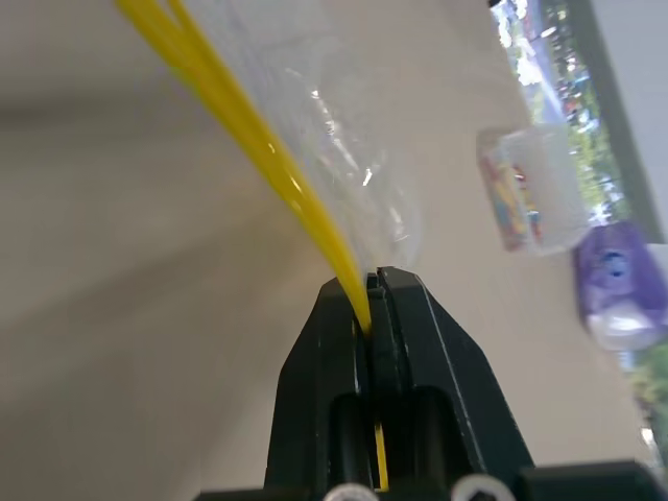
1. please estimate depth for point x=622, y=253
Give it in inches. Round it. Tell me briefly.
The range from the camera to point x=622, y=253 is 13in.
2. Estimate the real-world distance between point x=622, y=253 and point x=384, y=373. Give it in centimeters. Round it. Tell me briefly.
The straight-line distance between point x=622, y=253 and point x=384, y=373 is 35cm.
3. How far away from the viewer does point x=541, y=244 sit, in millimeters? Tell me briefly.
From the lens, point x=541, y=244 is about 326mm away.
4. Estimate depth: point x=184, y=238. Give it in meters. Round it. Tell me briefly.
Along the camera's viewing axis, point x=184, y=238 is 0.13m out.
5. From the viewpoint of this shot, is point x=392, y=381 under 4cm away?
No
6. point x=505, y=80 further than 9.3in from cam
Yes
